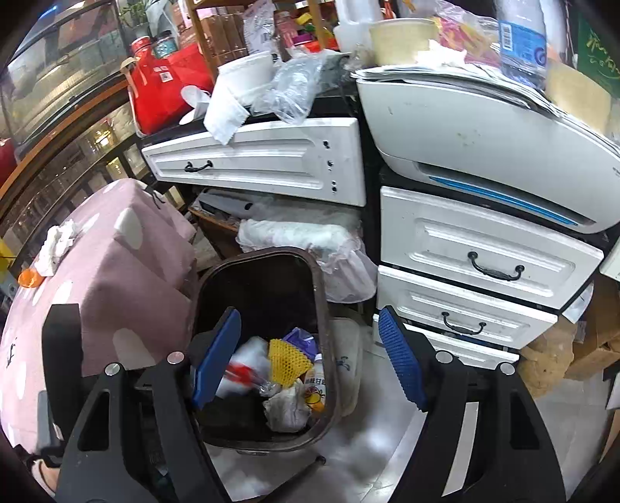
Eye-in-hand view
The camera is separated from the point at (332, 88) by 268 mm.
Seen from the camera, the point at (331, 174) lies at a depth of 351 mm.
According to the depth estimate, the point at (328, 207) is 515 mm from the camera.
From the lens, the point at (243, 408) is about 377 mm away.
